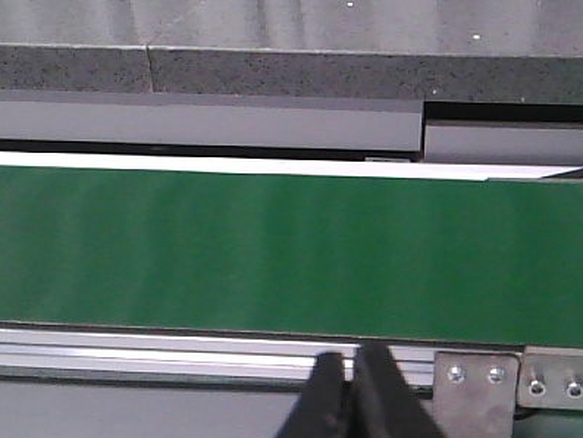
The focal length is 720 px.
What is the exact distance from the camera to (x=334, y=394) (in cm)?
9.6

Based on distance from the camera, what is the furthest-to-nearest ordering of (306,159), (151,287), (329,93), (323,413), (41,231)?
(306,159) → (329,93) → (41,231) → (151,287) → (323,413)

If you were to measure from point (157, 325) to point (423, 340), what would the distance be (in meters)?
0.109

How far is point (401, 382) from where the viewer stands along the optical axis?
99mm

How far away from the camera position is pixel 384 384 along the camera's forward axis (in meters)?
0.098

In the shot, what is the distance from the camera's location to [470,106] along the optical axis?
1.901 ft

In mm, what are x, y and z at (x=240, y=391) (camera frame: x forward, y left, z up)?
(367, 25, -86)

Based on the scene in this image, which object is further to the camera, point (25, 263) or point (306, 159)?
point (306, 159)

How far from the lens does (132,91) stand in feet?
1.949

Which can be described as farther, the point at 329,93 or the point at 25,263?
the point at 329,93

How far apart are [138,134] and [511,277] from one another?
392 millimetres

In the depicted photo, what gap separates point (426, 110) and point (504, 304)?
12.10 inches

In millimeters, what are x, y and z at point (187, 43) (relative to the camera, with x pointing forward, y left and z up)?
(582, 82, 140)

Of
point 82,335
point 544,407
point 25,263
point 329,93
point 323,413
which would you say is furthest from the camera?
point 329,93

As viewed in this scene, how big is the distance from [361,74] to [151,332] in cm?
32.0

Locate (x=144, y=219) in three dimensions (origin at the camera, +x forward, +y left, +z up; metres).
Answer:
(0.385, 0.076, 0.000)

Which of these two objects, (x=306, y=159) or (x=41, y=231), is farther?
(x=306, y=159)

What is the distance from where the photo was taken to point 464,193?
1.298ft

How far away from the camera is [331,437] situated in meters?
0.085

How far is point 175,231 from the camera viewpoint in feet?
1.224

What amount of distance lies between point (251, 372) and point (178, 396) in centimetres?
8.1

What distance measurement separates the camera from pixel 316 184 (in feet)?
1.353

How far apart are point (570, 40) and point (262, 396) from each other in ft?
1.251
